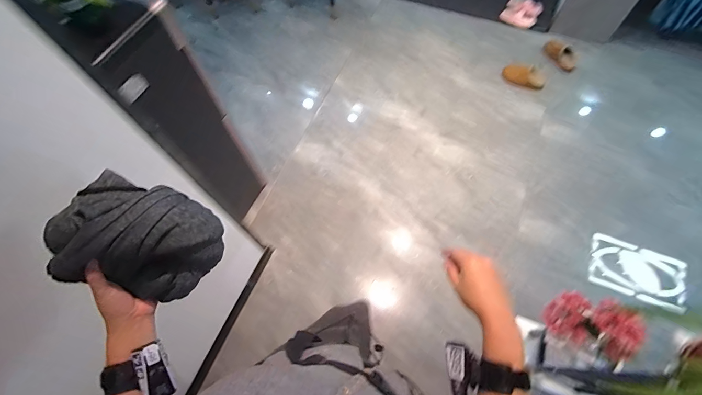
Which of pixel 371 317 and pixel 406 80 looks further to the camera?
pixel 406 80

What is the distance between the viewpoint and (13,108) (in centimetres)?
43.7

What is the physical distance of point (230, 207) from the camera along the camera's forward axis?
1.508m

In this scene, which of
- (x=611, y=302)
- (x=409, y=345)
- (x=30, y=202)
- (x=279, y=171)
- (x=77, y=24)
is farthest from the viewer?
(x=279, y=171)

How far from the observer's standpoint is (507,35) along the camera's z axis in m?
2.028

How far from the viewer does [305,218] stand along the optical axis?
1.607 m

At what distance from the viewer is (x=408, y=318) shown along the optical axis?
1.402 meters

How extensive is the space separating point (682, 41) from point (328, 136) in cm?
205.2

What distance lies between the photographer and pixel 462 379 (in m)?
0.434

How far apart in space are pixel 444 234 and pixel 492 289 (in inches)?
44.65

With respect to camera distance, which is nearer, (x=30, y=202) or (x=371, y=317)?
(x=30, y=202)

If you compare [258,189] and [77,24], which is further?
[258,189]

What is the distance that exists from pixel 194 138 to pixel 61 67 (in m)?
0.646

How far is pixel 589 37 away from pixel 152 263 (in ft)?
8.193

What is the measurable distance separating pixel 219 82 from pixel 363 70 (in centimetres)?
84.2

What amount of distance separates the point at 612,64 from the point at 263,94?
2108 mm

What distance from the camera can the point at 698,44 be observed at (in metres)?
1.848

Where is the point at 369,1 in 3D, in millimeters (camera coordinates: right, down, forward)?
(126, -1325, 2247)

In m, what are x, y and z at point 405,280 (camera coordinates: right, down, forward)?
(0.242, 0.367, 1.471)

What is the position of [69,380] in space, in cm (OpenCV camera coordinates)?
(-60.2, 39.2, 71.1)

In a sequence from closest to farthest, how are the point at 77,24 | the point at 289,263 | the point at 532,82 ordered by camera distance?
the point at 77,24 → the point at 289,263 → the point at 532,82

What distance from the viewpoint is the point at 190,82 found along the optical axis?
1008 millimetres

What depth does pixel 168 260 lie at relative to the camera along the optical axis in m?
0.417
